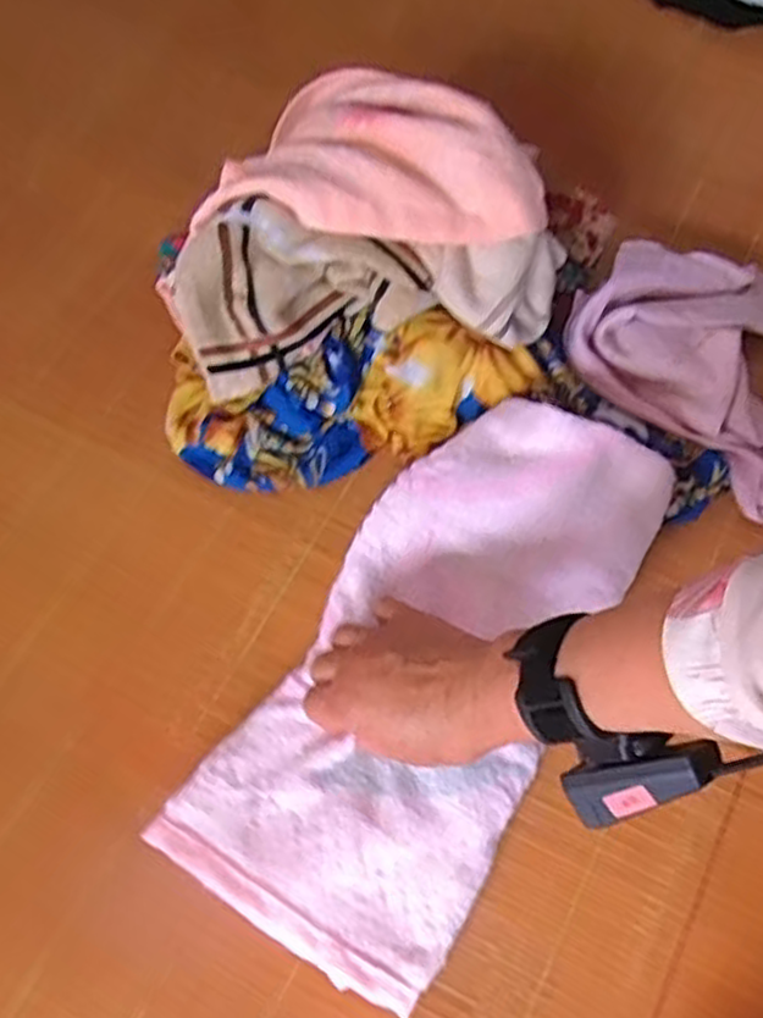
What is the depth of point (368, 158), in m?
0.525
